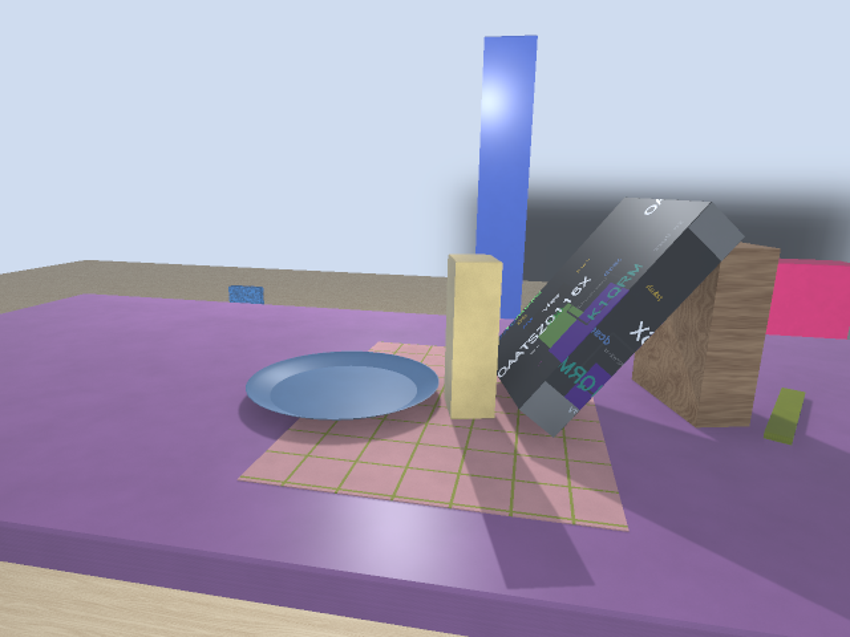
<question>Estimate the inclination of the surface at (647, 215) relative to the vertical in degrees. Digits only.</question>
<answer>40</answer>
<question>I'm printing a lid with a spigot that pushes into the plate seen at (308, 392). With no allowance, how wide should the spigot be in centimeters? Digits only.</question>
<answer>18.3</answer>
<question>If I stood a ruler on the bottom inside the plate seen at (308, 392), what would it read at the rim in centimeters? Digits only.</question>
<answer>1.1</answer>
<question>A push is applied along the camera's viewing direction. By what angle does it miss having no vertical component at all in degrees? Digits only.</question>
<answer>14</answer>
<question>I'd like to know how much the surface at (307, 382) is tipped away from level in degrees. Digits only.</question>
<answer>0</answer>
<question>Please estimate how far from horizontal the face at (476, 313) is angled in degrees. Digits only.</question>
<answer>90</answer>
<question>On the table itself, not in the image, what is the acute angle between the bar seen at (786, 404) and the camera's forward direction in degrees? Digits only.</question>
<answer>38</answer>
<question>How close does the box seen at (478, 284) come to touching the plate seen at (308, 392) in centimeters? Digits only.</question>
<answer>0.5</answer>
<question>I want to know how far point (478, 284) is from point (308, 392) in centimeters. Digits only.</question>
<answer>20.1</answer>
